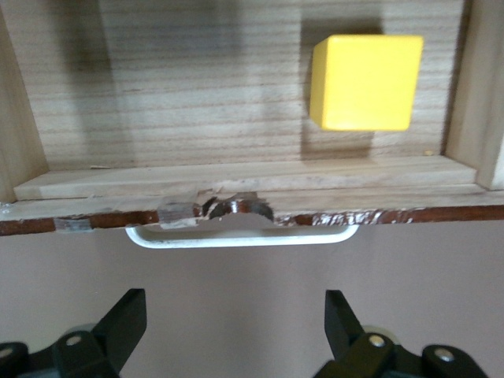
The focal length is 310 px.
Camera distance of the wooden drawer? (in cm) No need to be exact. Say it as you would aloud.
twenty-two centimetres
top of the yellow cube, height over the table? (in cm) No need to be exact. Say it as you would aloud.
eighteen centimetres
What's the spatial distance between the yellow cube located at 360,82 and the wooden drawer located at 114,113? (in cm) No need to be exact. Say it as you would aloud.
seventeen centimetres
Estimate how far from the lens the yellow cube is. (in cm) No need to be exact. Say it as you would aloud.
sixteen centimetres
